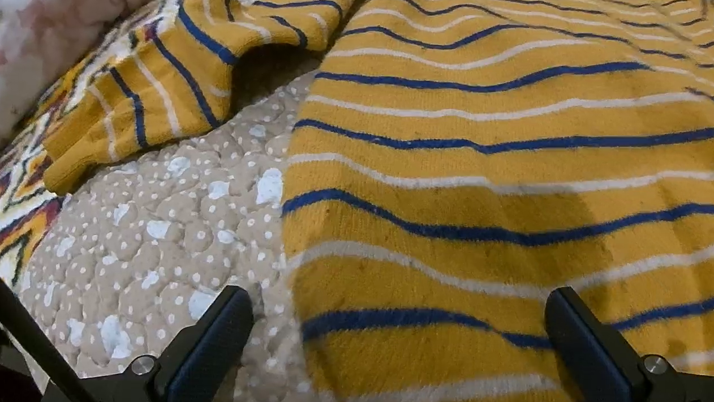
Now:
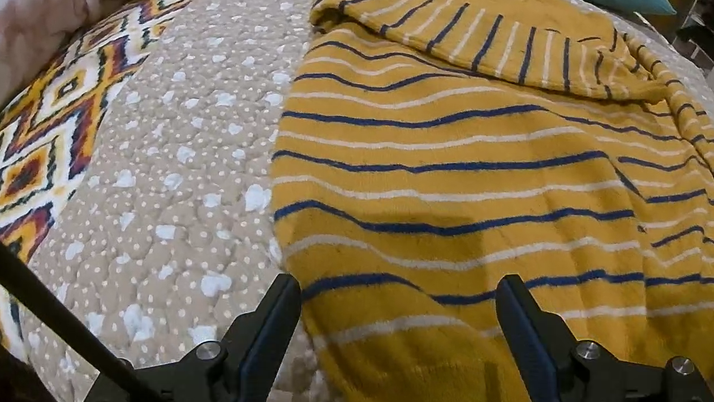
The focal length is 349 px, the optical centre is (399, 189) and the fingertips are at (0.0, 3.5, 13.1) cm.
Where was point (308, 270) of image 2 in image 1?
[312, 296]
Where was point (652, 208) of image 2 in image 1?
out of view
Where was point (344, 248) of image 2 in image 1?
[372, 264]
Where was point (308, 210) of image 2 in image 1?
[326, 203]
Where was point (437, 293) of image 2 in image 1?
[514, 330]
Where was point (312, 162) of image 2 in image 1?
[343, 136]
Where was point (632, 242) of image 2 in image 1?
out of view
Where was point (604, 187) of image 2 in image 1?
out of view
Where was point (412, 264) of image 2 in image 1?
[477, 288]
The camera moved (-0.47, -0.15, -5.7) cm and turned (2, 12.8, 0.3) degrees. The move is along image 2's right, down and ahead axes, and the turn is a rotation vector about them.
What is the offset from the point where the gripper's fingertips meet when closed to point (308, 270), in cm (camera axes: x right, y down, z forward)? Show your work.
In image 1: (312, 296)
Lens distortion: small
With the camera's turn undone = (312, 296) rotated by (-2, -12.8, -0.3) degrees = (222, 320)
Disparity in x = 222 - 308 = -86 px
Pixels from centre = 222 - 399 = -177 px
Depth = (focal length · move right - pixels from centre · move ahead) / disparity = (349 · (-0.47) - (-177) · (-5.7)) / (-86) = (-164.03 - 1008.9) / (-86) = -1172.93 / (-86) = 13.6 cm
Right of the camera ≈ -3.7 cm
Down from the camera ≈ 3.3 cm
From the fingertips = (right, down, depth) - fingertips = (-3.7, 3.3, 13.6) - (0.0, 3.5, 13.1) = (-3.7, -0.2, 0.5) cm
Is that point where the fingertips would close? maybe
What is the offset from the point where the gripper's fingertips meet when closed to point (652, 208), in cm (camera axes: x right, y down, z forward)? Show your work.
In image 1: out of view, so can't triangulate
Depth ≈ 21.3 cm
Right of the camera ≈ 19.0 cm
Down from the camera ≈ 1.4 cm
From the fingertips = (right, down, depth) - fingertips = (19.0, 1.4, 21.3) - (0.0, 3.5, 13.1) = (19.0, -2.1, 8.2) cm
Is that point where the fingertips would close? no
